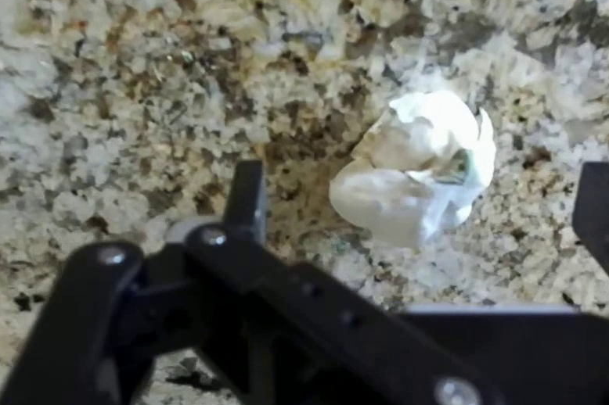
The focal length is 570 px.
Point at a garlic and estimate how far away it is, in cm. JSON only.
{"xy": [415, 178], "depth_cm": 16.9}
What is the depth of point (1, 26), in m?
0.186
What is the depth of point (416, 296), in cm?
23.2
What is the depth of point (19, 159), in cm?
20.2
